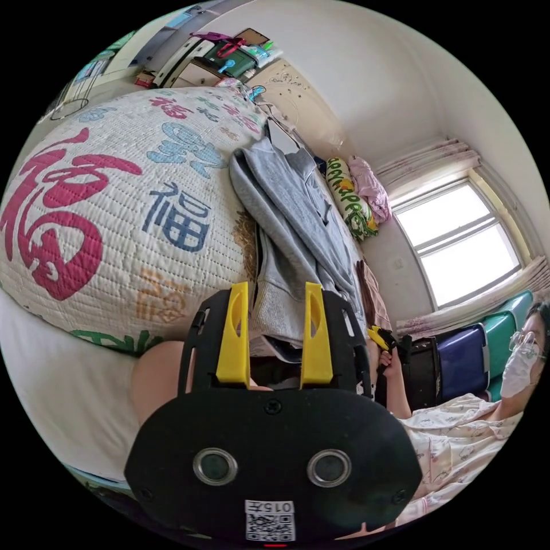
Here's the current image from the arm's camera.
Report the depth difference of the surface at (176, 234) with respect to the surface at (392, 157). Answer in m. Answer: -1.513 m.
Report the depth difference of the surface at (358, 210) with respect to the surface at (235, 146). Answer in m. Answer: 1.104 m.
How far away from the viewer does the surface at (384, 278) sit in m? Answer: 1.604 m.
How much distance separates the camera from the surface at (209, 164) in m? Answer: 0.252 m.
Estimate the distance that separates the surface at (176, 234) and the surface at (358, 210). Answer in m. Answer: 1.740 m.
